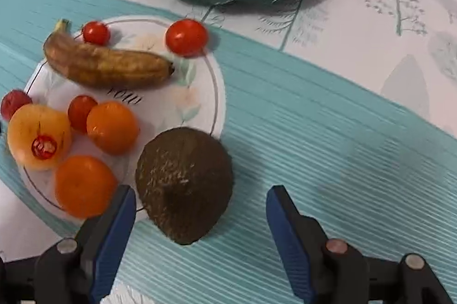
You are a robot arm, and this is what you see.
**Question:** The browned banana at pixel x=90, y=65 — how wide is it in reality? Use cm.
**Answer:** Just about 3.4 cm.

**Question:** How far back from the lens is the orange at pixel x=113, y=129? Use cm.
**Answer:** Its depth is about 19.1 cm.

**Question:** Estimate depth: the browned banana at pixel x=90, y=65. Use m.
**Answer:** That's 0.217 m.

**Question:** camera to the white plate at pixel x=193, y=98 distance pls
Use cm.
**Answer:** Looks like 23.0 cm.

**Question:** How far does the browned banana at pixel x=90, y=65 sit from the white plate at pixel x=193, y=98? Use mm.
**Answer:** 90 mm

